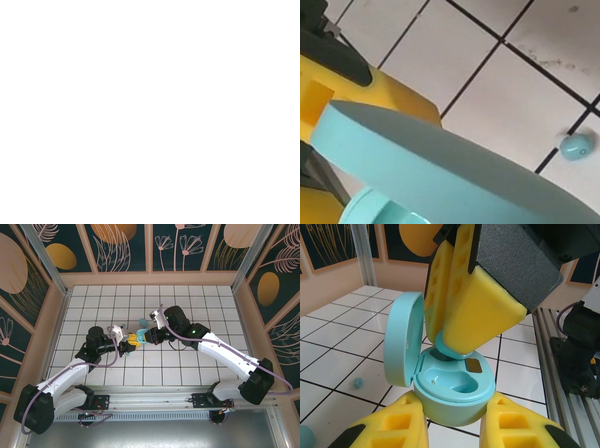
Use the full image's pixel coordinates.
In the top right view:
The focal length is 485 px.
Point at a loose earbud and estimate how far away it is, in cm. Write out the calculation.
Position in the image: (576, 148)
Edge pixels: (559, 146), (593, 146)
Size in the image = 593 − 559 = 34 px
Real size ≈ 2.3 cm
Depth = focal length × real size ÷ size in the image = 485 × 2.3 ÷ 34 = 32.8 cm
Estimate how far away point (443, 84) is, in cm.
42.3
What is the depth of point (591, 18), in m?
0.358
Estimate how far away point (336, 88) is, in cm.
12.5
